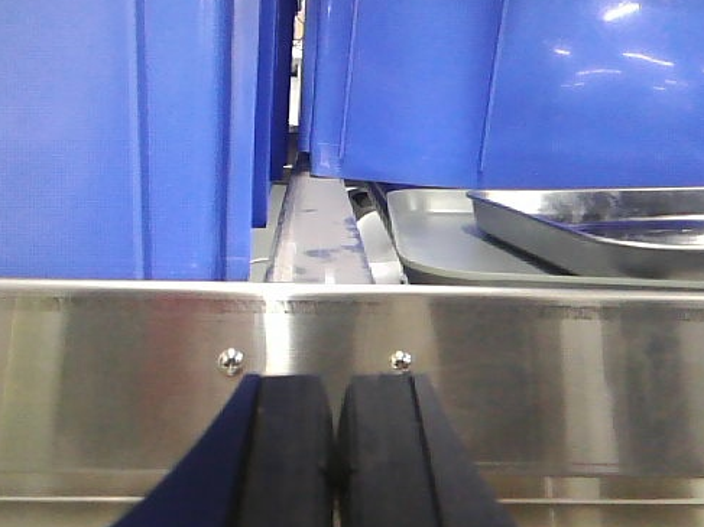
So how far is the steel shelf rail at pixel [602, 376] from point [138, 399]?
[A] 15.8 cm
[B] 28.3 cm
A
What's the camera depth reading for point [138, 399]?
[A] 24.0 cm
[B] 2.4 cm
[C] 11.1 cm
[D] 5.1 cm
A
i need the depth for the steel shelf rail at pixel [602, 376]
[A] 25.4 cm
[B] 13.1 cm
A
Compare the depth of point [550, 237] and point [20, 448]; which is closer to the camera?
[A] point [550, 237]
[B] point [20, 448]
B
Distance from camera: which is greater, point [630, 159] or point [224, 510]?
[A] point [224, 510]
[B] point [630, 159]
B
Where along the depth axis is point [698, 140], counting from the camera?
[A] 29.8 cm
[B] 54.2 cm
B
